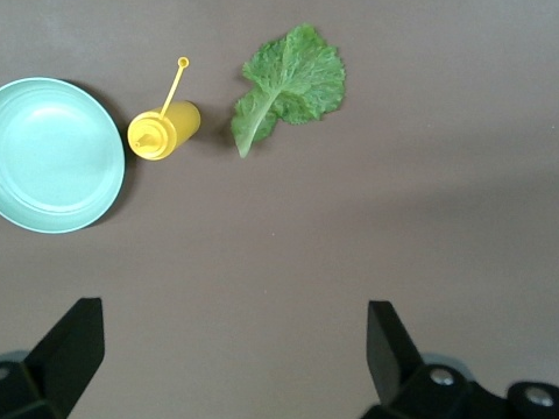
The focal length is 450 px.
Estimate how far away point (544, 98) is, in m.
0.556
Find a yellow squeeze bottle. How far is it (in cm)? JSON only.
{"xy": [162, 128], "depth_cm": 42.3}
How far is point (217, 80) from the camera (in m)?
0.562
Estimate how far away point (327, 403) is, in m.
0.639
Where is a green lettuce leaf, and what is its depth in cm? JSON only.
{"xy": [296, 72], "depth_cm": 53.9}
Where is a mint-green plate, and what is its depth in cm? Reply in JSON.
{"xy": [46, 151], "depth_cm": 57.6}
